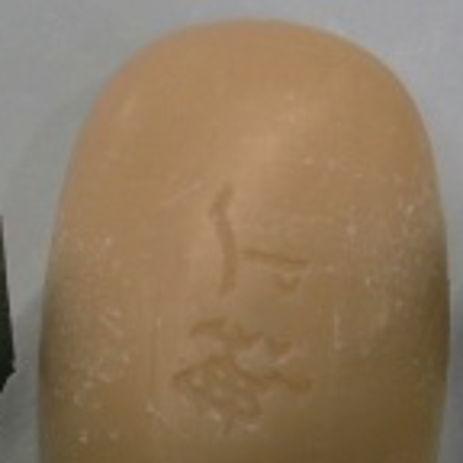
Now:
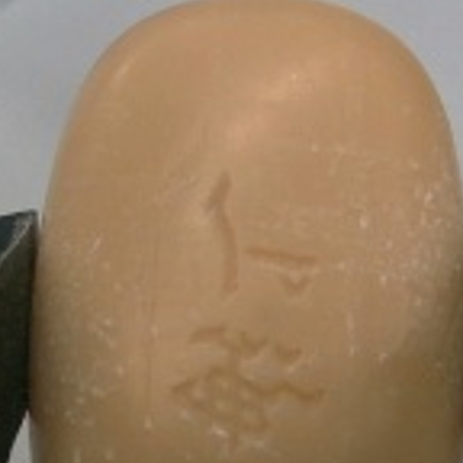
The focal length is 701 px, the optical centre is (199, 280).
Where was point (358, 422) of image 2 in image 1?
moved
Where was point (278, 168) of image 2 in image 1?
moved
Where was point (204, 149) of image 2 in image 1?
moved
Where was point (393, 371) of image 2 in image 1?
moved
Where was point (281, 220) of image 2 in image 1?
moved
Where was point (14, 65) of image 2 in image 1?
out of view
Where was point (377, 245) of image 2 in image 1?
moved
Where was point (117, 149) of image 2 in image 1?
moved
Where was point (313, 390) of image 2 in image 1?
moved
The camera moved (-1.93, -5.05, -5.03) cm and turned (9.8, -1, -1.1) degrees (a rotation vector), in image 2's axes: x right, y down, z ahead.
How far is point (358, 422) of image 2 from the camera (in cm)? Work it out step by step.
Same point in image 1: it moved, so can't triangulate
Depth by eye ≈ 8.1 cm
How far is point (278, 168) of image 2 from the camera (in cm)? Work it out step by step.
Same point in image 1: it moved, so can't triangulate
Depth by eye ≈ 8.7 cm
